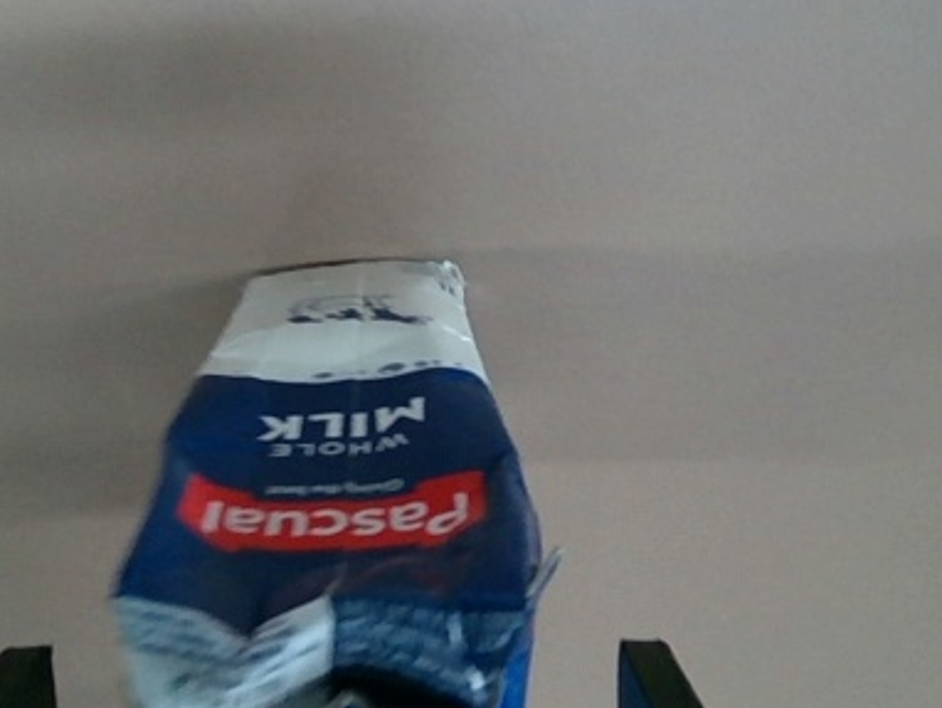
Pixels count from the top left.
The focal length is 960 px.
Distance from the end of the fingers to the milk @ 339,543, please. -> 0.023 meters
